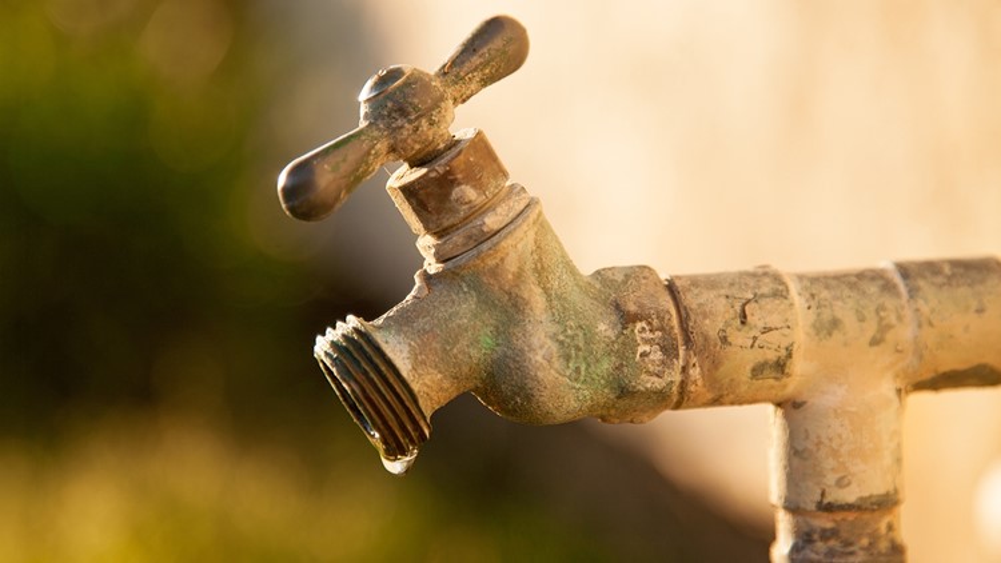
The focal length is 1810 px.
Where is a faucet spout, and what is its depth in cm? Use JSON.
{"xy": [502, 324], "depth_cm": 33.8}
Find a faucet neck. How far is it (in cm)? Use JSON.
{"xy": [457, 198], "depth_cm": 32.9}
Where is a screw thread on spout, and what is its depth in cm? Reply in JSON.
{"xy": [373, 392], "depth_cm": 31.9}
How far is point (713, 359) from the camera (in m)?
0.35
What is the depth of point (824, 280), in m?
0.36
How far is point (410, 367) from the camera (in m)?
0.33
